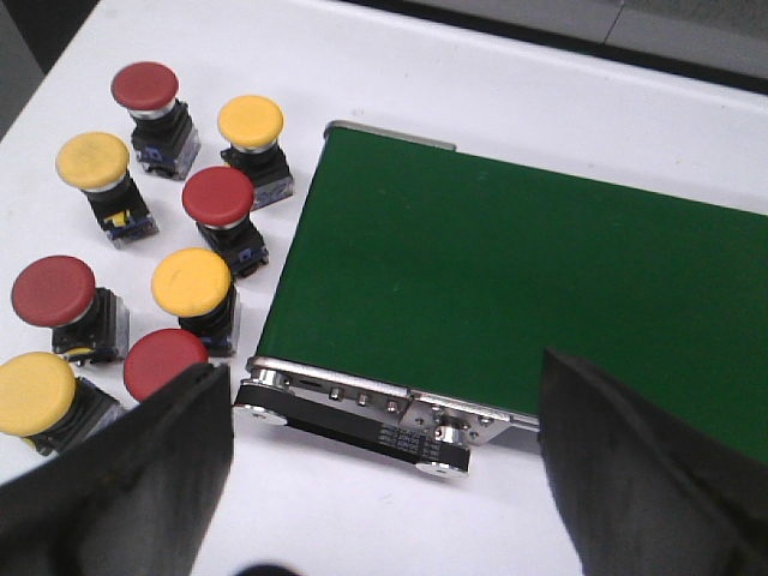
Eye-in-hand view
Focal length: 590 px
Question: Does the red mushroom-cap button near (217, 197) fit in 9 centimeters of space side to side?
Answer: Yes.

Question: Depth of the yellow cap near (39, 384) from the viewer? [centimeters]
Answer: Around 26.8 centimeters.

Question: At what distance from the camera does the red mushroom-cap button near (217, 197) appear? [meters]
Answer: 0.323 meters.

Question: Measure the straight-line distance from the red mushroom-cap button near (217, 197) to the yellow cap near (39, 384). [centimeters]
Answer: About 12.4 centimeters.

